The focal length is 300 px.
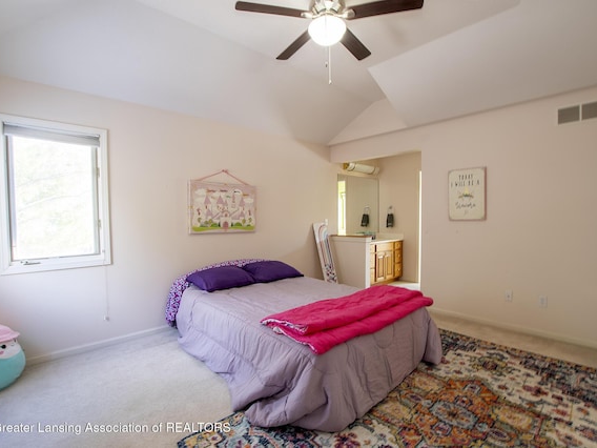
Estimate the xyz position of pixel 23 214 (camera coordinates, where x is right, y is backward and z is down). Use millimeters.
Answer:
(-2449, -2680, -89)

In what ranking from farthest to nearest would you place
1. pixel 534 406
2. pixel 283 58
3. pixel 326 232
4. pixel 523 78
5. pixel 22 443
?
pixel 326 232, pixel 523 78, pixel 283 58, pixel 534 406, pixel 22 443

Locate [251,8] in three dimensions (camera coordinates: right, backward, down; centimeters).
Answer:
(-30, -195, -138)

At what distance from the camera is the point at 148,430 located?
1816 millimetres

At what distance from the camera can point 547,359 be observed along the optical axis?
8.77 feet

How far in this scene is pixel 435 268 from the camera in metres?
3.99

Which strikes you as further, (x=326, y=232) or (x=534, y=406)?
(x=326, y=232)

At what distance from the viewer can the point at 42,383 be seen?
7.63 ft

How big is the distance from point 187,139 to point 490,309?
13.3 feet

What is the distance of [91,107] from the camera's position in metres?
2.91

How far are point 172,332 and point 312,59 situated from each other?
335cm

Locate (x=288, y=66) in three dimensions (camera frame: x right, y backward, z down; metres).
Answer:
(-0.11, -3.37, -1.74)

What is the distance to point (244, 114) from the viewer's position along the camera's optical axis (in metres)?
3.83

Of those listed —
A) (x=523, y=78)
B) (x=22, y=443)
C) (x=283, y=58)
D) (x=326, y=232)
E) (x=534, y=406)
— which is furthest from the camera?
(x=326, y=232)

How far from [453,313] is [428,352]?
1.52 metres

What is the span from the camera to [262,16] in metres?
2.52

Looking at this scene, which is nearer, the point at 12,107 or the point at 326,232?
the point at 12,107

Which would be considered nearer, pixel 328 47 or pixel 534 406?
pixel 534 406

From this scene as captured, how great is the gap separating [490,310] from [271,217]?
2959 mm

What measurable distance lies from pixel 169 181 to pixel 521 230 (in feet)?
12.8

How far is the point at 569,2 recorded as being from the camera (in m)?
2.32

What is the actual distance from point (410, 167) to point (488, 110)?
2.37m

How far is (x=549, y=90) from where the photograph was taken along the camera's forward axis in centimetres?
303
